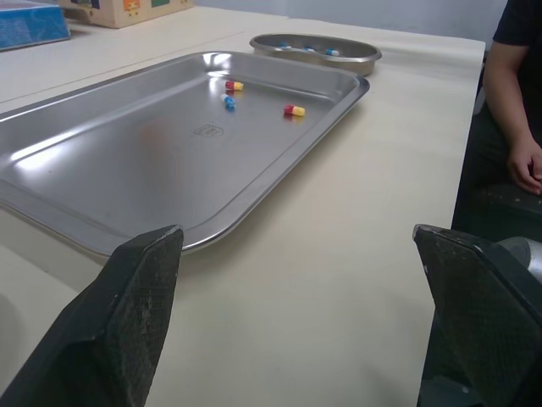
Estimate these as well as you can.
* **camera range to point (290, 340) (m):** 0.128
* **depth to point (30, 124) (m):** 0.246
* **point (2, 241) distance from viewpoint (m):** 0.167
